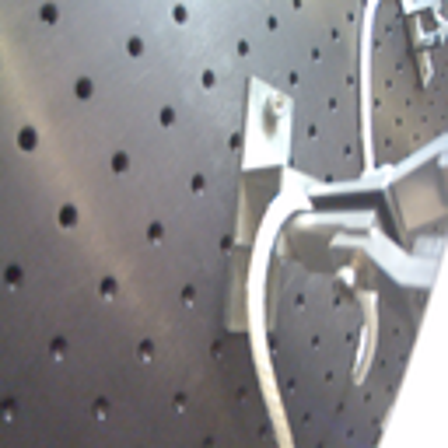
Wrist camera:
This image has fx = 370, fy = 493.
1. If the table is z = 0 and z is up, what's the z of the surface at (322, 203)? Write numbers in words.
four centimetres
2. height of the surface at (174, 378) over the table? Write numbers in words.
zero centimetres
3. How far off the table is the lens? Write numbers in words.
thirteen centimetres
